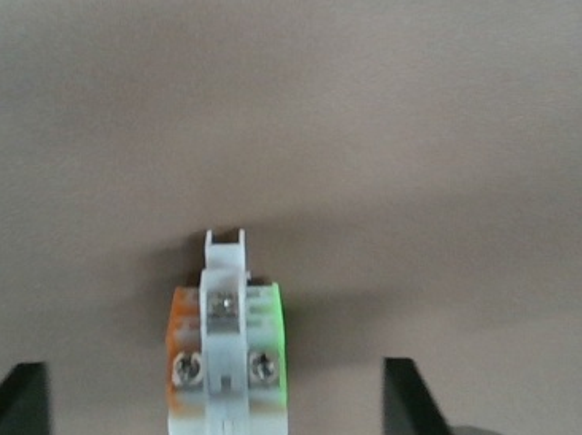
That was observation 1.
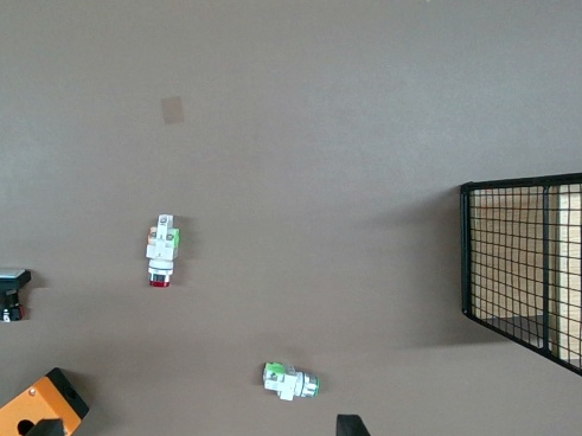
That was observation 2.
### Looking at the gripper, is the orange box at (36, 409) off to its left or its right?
left

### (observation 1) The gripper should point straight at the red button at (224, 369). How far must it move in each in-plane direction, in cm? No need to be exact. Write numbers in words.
right: zero centimetres / up: one centimetre

